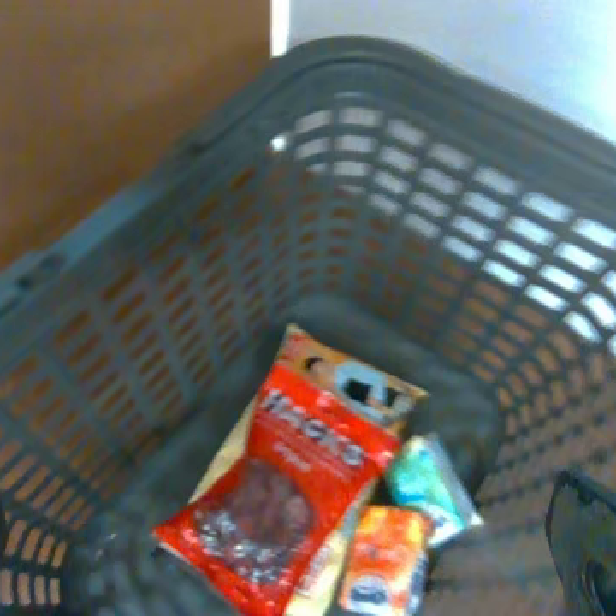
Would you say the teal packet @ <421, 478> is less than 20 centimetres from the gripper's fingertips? no
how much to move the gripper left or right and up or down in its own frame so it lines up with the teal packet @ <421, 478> right by 11.0 centimetres / down by 23.3 centimetres
